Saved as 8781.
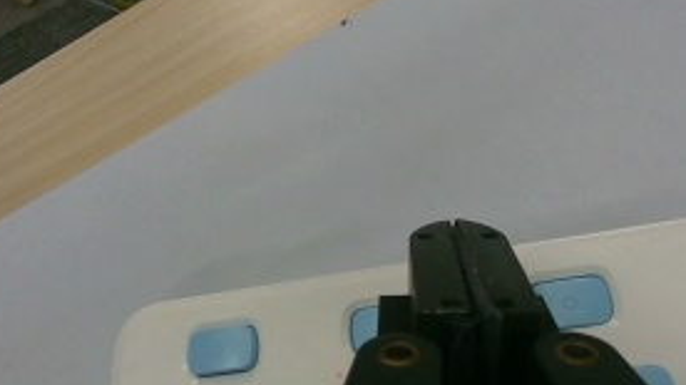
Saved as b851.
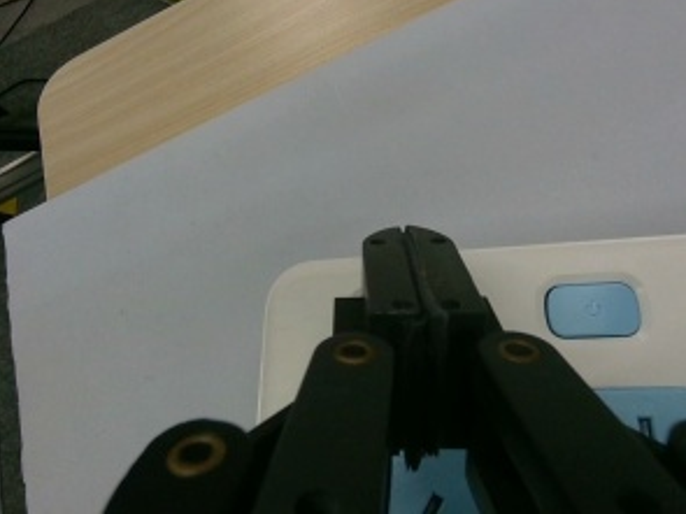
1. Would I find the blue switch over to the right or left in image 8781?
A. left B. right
A.
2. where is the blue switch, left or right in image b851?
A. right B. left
A.
